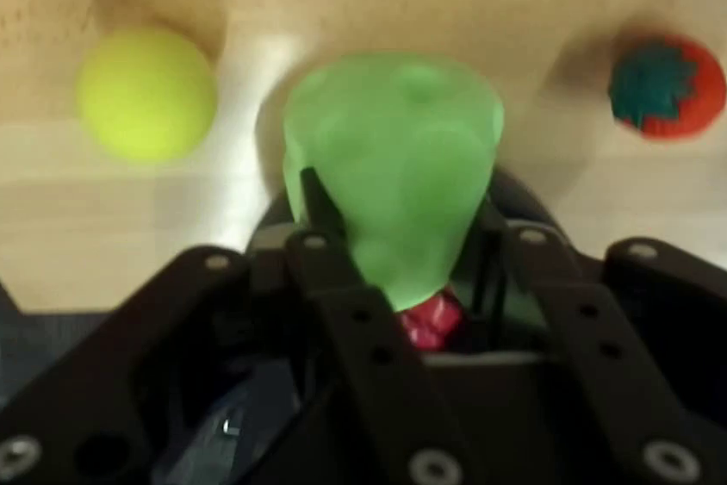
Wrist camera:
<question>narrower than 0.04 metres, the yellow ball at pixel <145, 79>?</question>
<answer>No.</answer>
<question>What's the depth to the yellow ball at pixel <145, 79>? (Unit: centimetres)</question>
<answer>24.4</answer>
